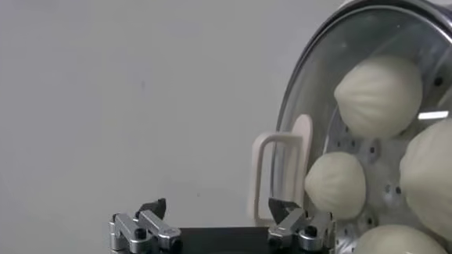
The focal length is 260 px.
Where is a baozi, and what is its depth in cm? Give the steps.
Pixel: (378, 93)
Edges: (368, 58), (393, 135)
Size in pixels = √((393 - 368)² + (135 - 58)²) = 81 px
Real size ≈ 7.4 cm
Distance = focal length · real size / size in pixels = 260 · 7.4 / 81 = 23.8 cm
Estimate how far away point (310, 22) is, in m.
0.56
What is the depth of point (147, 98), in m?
0.55
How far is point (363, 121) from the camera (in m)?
0.23
